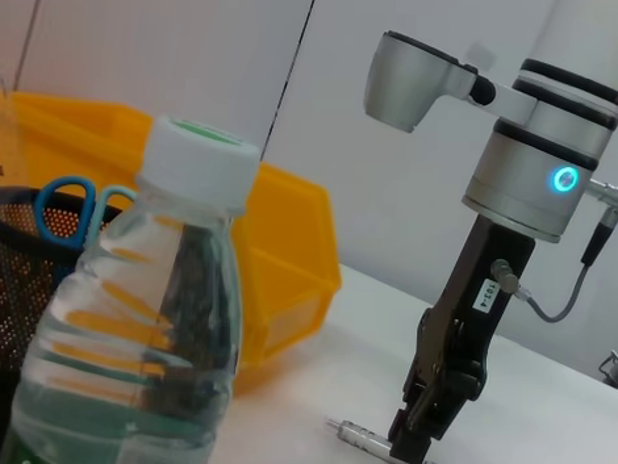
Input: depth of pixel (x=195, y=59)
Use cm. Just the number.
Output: 73.4
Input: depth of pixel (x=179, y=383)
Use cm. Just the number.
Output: 22.2
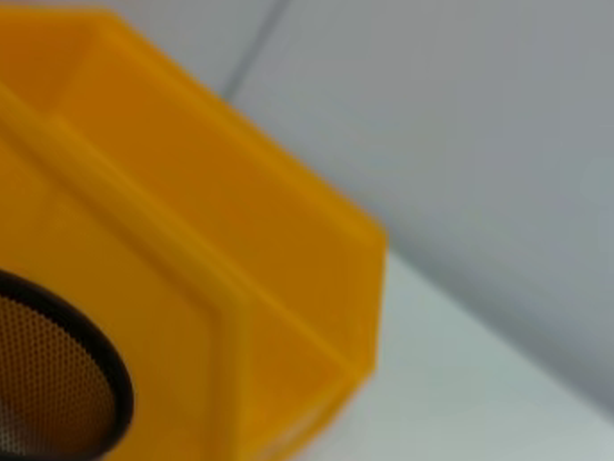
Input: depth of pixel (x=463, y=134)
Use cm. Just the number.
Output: 83.0
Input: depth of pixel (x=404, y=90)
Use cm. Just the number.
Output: 83.7
